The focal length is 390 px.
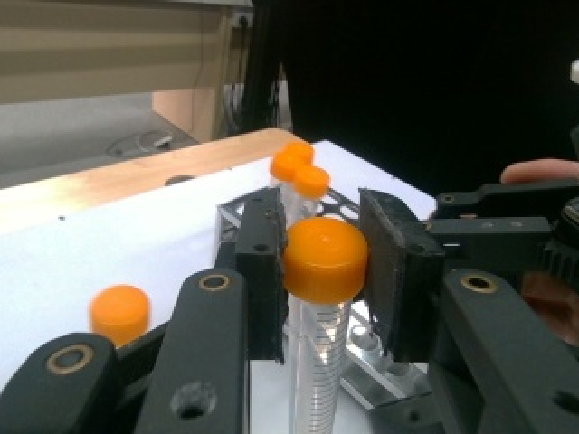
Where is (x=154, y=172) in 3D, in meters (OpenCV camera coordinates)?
(-0.169, -0.056, 0.487)

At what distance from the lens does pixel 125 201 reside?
39.3 cm

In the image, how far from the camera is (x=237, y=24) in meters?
1.70

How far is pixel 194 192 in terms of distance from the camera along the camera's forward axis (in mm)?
430

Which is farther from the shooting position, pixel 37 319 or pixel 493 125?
pixel 493 125

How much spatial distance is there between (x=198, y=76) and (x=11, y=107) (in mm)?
1112

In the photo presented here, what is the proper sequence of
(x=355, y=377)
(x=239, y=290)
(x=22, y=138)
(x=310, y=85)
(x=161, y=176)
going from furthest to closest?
(x=22, y=138), (x=310, y=85), (x=161, y=176), (x=355, y=377), (x=239, y=290)

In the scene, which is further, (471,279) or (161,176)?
(161,176)

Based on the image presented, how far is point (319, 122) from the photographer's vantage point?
1.49 m

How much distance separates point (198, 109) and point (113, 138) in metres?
0.46

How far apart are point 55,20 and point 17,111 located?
1004mm

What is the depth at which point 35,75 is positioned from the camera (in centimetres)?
129.3

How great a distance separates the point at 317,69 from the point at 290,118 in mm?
378

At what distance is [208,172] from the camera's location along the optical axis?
1.685 feet

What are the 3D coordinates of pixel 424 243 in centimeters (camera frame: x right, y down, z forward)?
(2.6, 0.5, 7.6)

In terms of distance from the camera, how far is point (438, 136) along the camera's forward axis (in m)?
1.13

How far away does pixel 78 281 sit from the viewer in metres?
0.30

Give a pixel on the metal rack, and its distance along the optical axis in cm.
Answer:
(355, 348), 24.2 cm
